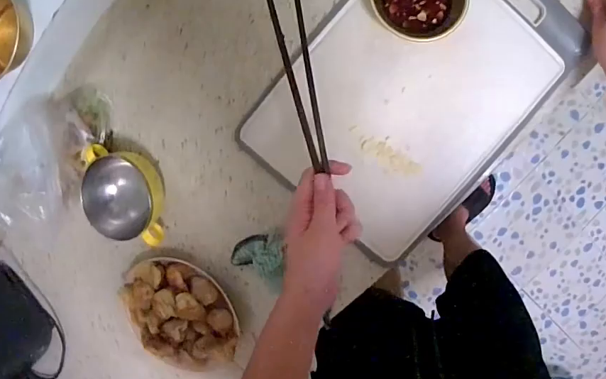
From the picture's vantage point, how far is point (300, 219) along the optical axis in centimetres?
43.8

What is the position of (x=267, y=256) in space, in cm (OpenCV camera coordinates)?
(-4.8, 8.9, 58.0)

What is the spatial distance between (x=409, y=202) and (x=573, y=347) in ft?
4.395

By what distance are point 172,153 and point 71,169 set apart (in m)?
0.163

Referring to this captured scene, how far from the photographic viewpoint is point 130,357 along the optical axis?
72.8 cm

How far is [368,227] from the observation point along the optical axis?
57.9cm

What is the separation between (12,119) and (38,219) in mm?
150

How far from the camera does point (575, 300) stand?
133.1 cm

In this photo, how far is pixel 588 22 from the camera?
1.517ft

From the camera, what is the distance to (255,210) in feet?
2.011

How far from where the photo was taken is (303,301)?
0.428 metres

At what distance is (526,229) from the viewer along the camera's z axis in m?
1.315

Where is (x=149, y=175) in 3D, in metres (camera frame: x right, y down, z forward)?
(-0.212, -0.017, 0.581)

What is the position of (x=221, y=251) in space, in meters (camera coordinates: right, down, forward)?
(-0.120, 0.092, 0.637)

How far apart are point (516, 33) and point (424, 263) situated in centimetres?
103.4

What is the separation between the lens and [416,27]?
0.504m
